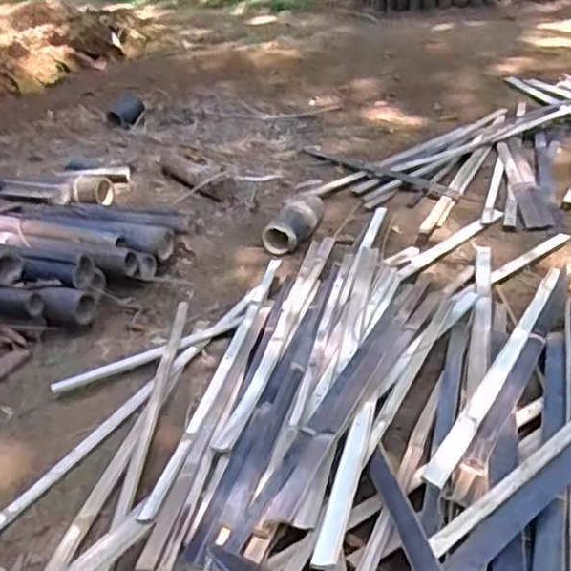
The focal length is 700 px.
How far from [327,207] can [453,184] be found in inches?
15.18

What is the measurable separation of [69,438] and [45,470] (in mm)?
77

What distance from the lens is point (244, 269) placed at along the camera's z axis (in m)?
1.840

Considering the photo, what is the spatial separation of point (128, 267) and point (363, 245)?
1.882 feet

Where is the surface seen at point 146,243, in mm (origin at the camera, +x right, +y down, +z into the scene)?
(-352, -105, 1791)

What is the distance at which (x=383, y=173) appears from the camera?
2282mm

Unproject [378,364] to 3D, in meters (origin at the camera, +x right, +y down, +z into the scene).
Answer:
(0.167, 0.141, 1.257)

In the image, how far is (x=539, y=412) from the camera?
1.129 metres

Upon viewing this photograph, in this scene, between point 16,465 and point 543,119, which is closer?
point 16,465

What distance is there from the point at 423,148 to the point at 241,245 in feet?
2.728

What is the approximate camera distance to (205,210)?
222.2cm

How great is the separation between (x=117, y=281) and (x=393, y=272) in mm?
676

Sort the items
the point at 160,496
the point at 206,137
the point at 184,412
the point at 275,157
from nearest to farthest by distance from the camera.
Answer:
the point at 160,496 < the point at 184,412 < the point at 275,157 < the point at 206,137

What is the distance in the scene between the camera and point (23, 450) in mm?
1277

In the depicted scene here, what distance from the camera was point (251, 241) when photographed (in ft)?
6.847

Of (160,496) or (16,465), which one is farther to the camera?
(16,465)

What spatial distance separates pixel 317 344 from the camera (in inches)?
52.84

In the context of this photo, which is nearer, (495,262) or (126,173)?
(495,262)

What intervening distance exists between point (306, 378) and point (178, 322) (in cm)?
40.1

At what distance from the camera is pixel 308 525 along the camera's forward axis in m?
0.946

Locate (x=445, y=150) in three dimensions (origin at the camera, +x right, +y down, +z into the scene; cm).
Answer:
(54.9, -46.4, 240.1)

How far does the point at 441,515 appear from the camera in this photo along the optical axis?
0.934 m

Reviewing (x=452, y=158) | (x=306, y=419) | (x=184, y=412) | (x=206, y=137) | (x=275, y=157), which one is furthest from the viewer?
(x=206, y=137)
